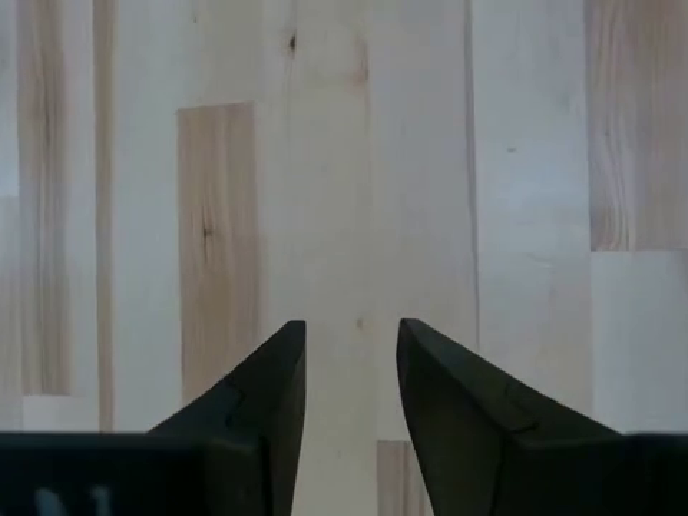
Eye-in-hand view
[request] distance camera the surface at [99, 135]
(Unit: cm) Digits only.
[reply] 21.4
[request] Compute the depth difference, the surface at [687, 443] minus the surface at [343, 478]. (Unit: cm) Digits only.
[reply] -16.3
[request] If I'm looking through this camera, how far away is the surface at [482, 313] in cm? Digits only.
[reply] 19.6
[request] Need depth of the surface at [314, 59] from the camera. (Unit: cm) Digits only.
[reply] 20.4
